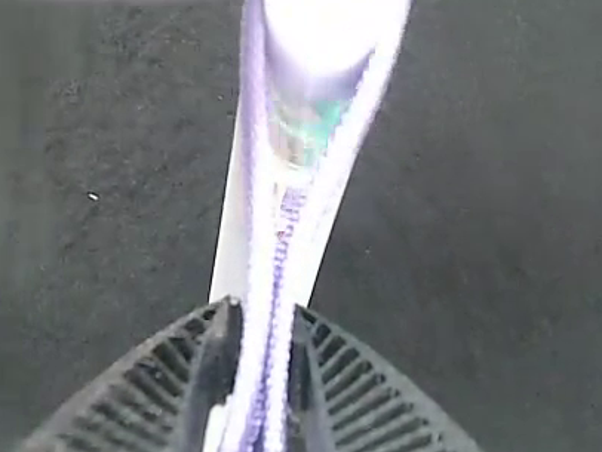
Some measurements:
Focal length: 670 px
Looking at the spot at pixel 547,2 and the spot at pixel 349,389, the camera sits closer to the spot at pixel 349,389.
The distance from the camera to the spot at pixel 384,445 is 9.5 centimetres.
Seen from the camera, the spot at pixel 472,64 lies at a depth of 35.6 centimetres.
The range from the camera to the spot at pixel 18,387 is 30.0 centimetres.
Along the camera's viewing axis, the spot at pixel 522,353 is 33.1 centimetres out.
